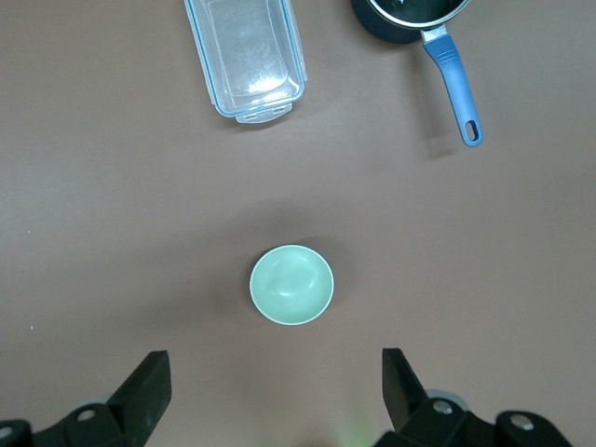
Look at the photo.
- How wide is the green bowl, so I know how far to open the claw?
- roughly 5.4 in
